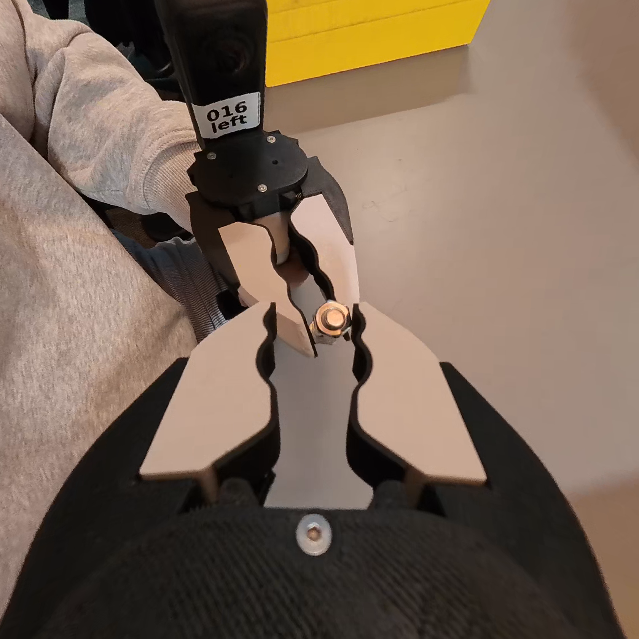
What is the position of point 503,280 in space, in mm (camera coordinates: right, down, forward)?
(179, -37, 299)

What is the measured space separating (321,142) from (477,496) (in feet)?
1.26

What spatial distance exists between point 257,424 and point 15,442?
0.746 feet

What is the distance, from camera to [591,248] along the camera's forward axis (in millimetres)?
307

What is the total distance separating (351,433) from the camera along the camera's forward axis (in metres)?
0.07

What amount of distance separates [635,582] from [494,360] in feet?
0.58

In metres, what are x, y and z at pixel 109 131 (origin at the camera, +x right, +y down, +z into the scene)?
(-0.182, -0.163, 0.266)

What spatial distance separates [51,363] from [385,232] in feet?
1.02

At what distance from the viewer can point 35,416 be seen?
21.2 centimetres

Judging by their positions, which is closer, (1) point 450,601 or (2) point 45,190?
(1) point 450,601

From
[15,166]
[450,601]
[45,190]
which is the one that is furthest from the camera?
[45,190]

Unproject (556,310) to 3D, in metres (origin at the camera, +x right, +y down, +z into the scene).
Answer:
(0.221, -0.008, 0.288)

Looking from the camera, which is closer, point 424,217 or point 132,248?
point 424,217

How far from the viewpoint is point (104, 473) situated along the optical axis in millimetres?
62

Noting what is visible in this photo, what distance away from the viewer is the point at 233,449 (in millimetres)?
67

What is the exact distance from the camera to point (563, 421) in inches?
10.15

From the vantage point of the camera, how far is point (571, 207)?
0.32 meters

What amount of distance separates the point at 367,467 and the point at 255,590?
0.04m

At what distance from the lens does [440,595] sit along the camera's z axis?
0.145 ft

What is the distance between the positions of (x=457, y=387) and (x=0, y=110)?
379 millimetres

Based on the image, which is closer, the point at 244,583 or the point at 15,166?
the point at 244,583

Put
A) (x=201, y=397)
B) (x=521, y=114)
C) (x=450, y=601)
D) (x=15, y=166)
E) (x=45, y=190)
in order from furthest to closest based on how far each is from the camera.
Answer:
(x=521, y=114), (x=45, y=190), (x=15, y=166), (x=201, y=397), (x=450, y=601)

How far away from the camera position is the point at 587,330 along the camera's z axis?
0.923 feet
